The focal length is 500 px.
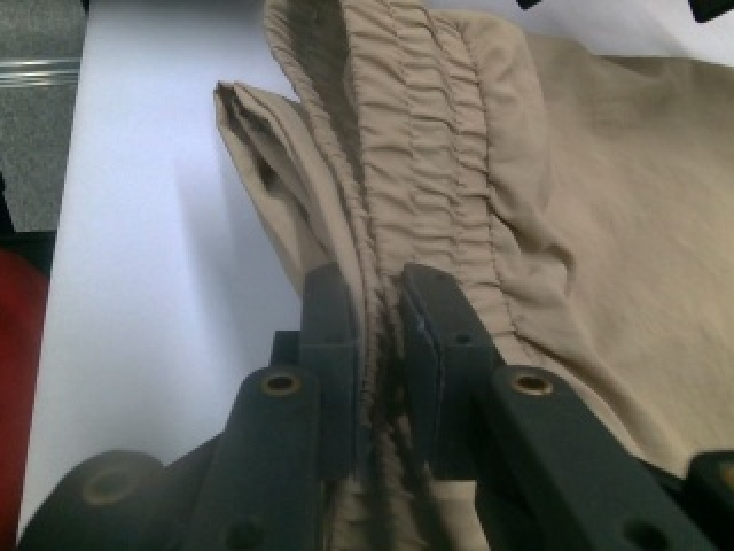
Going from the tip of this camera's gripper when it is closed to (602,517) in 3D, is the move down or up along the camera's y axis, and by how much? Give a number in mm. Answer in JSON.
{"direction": "down", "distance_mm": 17}

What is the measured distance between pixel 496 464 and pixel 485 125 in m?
0.10

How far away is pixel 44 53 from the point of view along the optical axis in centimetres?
112.7

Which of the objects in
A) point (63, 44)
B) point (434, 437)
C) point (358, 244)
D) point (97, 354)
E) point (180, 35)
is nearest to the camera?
point (434, 437)

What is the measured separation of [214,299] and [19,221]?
3.185 ft

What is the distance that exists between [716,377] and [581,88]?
12.3 centimetres

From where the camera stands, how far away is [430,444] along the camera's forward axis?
3.21 inches

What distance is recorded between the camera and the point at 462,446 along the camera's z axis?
0.262ft

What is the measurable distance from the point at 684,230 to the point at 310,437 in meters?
0.21

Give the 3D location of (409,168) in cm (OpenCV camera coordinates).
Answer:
(1.0, -2.5, 12.0)

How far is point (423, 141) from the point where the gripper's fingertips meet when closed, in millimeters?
44

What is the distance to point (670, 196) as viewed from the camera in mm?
218

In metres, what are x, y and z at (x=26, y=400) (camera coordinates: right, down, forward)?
(-0.169, 0.062, 0.234)

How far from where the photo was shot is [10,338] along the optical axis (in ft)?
0.82

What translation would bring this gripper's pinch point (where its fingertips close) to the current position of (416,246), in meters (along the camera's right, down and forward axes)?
(0.011, -0.013, 0.004)

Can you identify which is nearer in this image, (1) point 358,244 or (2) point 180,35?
(1) point 358,244

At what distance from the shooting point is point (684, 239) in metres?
0.21

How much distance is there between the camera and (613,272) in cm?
19.1

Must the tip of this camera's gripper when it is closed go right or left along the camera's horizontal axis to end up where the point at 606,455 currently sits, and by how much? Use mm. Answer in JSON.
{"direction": "right", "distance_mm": 27}

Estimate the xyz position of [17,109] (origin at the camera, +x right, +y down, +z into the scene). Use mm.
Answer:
(-768, -366, 1032)

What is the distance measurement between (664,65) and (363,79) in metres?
0.17

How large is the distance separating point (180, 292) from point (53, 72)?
1256 mm

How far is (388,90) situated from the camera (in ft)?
0.40

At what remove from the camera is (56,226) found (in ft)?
2.97

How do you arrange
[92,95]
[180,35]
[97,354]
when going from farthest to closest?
[180,35]
[92,95]
[97,354]

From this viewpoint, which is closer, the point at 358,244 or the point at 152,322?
the point at 358,244

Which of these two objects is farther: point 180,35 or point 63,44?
point 63,44
